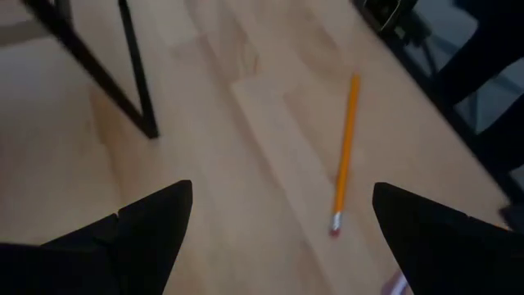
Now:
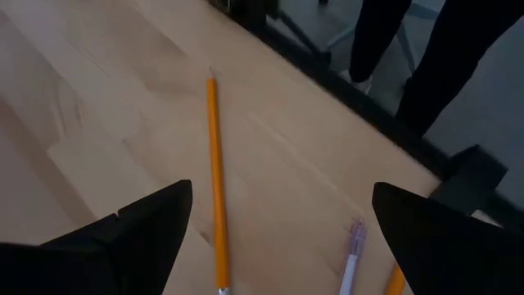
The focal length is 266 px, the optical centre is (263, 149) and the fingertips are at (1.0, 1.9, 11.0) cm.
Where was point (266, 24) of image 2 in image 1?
[403, 48]
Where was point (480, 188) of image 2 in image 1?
out of view
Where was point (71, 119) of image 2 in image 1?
[250, 67]
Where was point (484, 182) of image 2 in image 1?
out of view
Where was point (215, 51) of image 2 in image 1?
[361, 56]
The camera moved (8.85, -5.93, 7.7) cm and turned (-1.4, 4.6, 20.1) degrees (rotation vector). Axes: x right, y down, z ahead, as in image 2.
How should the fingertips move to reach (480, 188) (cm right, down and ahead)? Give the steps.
Same point in image 1: out of view, so can't triangulate
Depth ≈ 18.6 cm
Right of the camera = (x - centre x) × depth / focal length = (480 - 263) × 18.6 / 266 = 15.2 cm
Down from the camera = (y - centre y) × depth / focal length = (188 - 149) × 18.6 / 266 = 2.7 cm
From the fingertips = (right, down, depth) - fingertips = (15.2, 2.7, 18.6) - (1.0, 1.9, 11.0) = (14.2, 0.8, 7.6) cm
Between the fingers? no
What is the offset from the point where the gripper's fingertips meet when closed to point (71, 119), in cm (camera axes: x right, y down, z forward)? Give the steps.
Same point in image 1: (250, 67)
Lens distortion: small
With the camera's turn undone = (250, 67) rotated by (1.4, -4.6, -20.1) degrees = (200, 72)
Parallax in x = 200 - 71 = 129 px
Pixels from centre = 200 - 263 = -63 px
Depth = (focal length × move right - pixels from centre × move ahead) / parallax = (266 × 8.85 - (-63) × 7.7) / 129 = (2354.1 - (-485.1)) / 129 = 2839.2 / 129 = 22.0 cm
Right of the camera ≈ -16.1 cm
Down from the camera ≈ -2.6 cm
From the fingertips = (right, down, depth) - fingertips = (-16.1, -2.6, 22.0) - (1.0, 1.9, 11.0) = (-17.1, -4.5, 11.0) cm
Between the fingers? no
